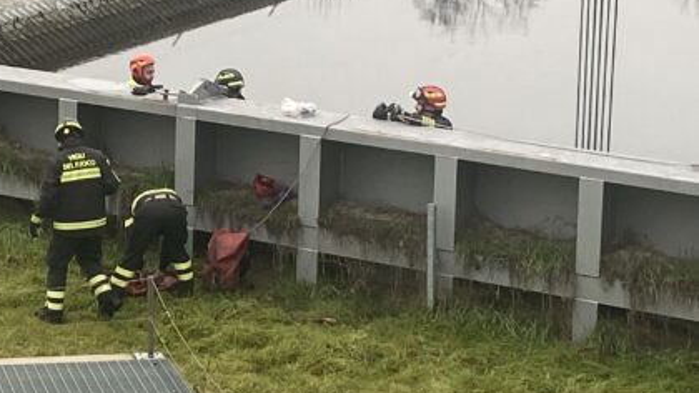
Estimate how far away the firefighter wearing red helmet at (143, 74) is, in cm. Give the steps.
Opposite edges: (145, 53), (145, 95)
Real size ~ 29.5 cm
Apparent size = 95 - 53 = 42 px
Focal length ~ 1920 px
Depth = focal length * real size / apparent size = 1920 * 29.5 / 42 = 1348.6 cm
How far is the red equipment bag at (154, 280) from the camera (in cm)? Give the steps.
Opposite edges: (127, 289), (180, 282)
Real size ~ 32.8 cm
Apparent size = sqrt((180 - 127)**2 + (289 - 282)**2) = 53 px
Depth = focal length * real size / apparent size = 1920 * 32.8 / 53 = 1188.2 cm
